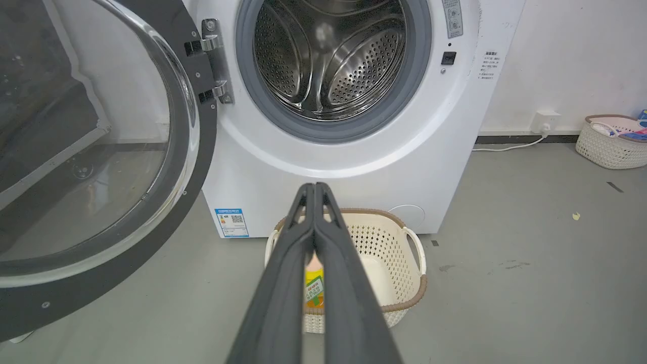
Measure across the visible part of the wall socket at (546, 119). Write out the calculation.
Actual size ~ 10.1 cm
Edges: (540, 133), (550, 111)
Size in the image = sqrt((550 - 540)**2 + (133 - 111)**2) = 24 px
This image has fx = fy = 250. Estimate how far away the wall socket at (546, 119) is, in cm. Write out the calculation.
Distance = focal length * actual size / size in the image = 250 * 10.1 / 24 = 105.2 cm
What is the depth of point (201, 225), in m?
0.752
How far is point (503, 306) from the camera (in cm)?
56.3
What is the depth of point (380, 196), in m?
0.595
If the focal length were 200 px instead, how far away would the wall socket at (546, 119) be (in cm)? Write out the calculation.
Distance = focal length * actual size / size in the image = 200 * 10.1 / 24 = 84.2 cm
